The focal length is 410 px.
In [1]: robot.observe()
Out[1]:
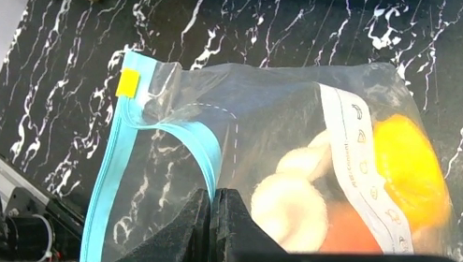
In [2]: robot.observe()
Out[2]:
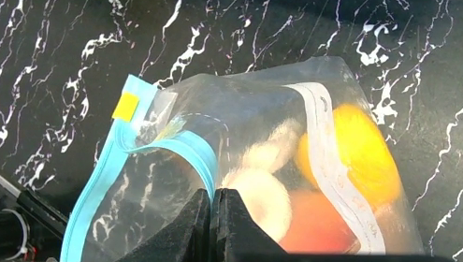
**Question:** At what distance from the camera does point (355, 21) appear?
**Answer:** 39.3 cm

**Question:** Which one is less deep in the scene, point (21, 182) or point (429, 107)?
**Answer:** point (429, 107)

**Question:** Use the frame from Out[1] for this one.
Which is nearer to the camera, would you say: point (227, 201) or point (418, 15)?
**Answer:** point (227, 201)

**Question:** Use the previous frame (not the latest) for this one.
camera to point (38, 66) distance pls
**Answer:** 62.6 cm

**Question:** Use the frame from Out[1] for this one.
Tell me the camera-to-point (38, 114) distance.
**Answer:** 60.5 cm

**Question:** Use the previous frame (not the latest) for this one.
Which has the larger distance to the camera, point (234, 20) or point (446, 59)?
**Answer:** point (234, 20)

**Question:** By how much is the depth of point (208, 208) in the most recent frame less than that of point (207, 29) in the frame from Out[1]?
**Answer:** 34.5 cm

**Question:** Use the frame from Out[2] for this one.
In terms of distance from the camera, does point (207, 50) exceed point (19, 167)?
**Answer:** no

